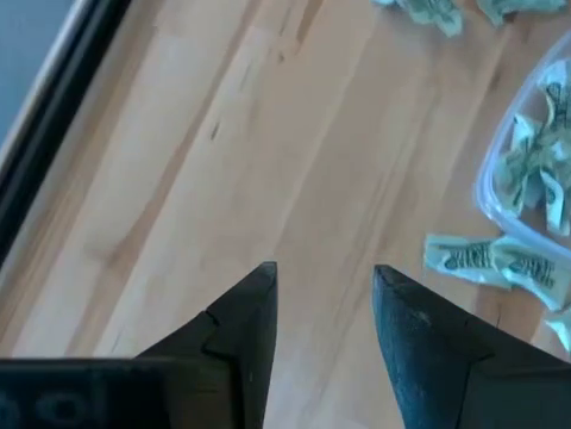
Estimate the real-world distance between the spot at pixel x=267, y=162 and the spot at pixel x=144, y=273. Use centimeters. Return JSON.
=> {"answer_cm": 11.9}
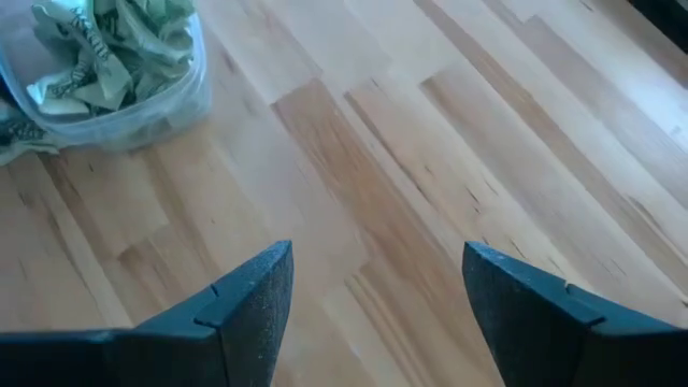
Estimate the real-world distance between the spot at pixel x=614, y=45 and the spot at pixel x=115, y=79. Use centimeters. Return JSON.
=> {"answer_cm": 33.2}
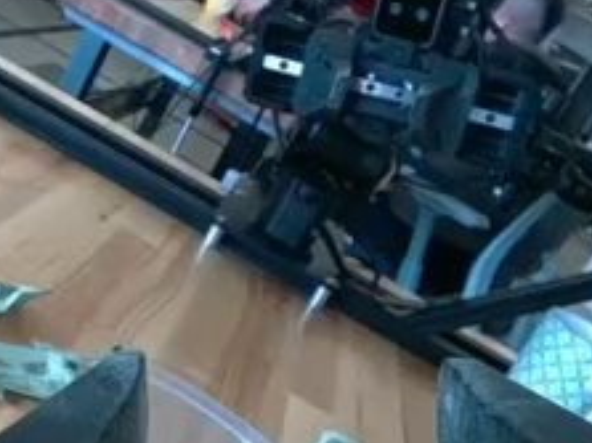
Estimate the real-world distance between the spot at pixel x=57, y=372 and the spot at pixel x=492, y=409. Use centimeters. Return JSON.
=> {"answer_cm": 36.7}
